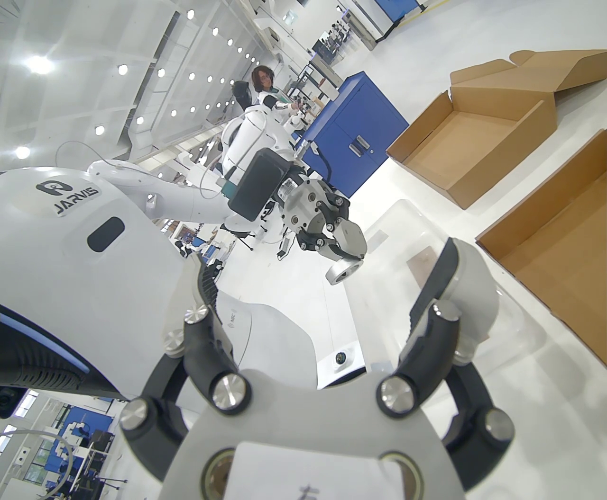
I want to know how far the spot at pixel [528, 68] is from the camera. Roughly is fine. Write numbers in words.
=> Nineteen inches.
Distance of the spot at pixel [435, 65] from the lens? Roughly is fine. Write numbers in words.
=> Ninety-nine inches.
Would you say the spot at pixel [400, 297] sits under 7.5 inches away from the camera?
=> No.
